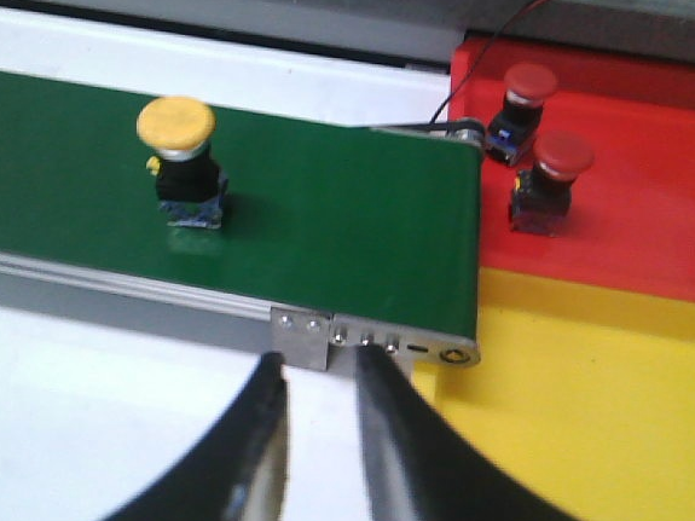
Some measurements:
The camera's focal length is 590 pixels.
Could you tell me whether the red button @ (533, 82) would fit into a gap 8 cm wide?
=> yes
Could you tell me whether the yellow button @ (177, 122) would fit into a gap 5 cm wide?
=> yes
The red button @ (533, 82) and the yellow button @ (177, 122): which of them is farther from the lens?
=> the red button
Give me the depth of the metal bracket @ (302, 331).
=> around 33.3 cm
